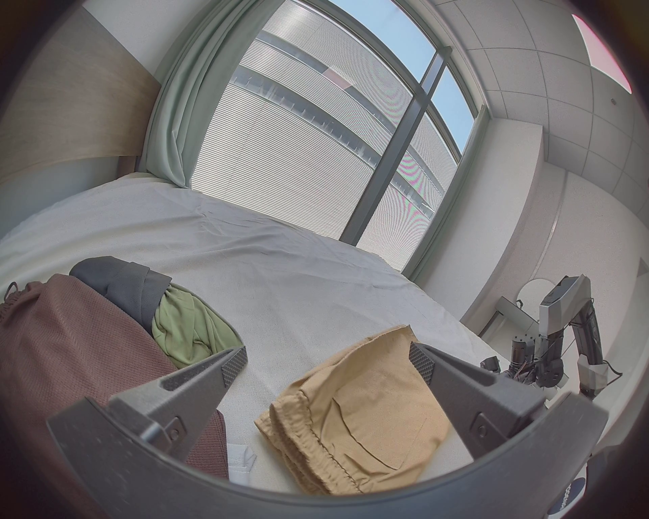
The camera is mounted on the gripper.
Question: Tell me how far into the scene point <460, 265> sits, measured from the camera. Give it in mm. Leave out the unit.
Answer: 1692

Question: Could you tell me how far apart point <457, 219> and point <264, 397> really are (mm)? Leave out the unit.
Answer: 2388

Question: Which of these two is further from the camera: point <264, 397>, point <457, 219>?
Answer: point <457, 219>

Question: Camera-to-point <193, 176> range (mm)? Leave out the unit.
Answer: 800

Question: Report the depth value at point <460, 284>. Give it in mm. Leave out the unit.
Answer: 1658

